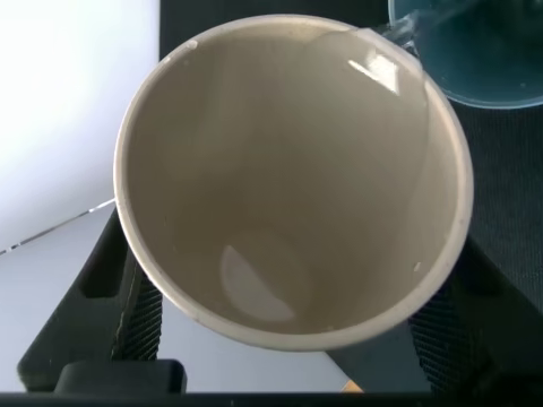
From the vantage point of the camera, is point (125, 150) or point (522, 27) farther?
point (522, 27)

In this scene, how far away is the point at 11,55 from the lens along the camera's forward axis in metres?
0.341

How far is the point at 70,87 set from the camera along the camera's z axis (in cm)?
39.8

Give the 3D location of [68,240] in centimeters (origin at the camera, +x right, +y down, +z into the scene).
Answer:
(-29.6, 5.4, 50.8)

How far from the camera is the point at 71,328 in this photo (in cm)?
6.9

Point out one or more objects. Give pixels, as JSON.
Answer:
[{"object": "beige cup", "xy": [294, 193]}]

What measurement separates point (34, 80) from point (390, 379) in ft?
1.599

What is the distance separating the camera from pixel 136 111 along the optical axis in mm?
78

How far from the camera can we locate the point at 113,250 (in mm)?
87

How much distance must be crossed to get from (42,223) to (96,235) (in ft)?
0.262

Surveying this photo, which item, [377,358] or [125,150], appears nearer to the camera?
[125,150]

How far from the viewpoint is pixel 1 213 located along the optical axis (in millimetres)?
454

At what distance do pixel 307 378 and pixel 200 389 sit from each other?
0.130 meters

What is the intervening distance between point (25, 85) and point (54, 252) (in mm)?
239

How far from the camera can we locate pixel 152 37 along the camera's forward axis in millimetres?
416

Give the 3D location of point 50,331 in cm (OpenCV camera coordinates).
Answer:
(-4.4, 2.5, 6.8)

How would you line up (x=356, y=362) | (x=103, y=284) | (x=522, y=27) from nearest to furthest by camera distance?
1. (x=103, y=284)
2. (x=522, y=27)
3. (x=356, y=362)

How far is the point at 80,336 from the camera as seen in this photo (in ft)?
0.222
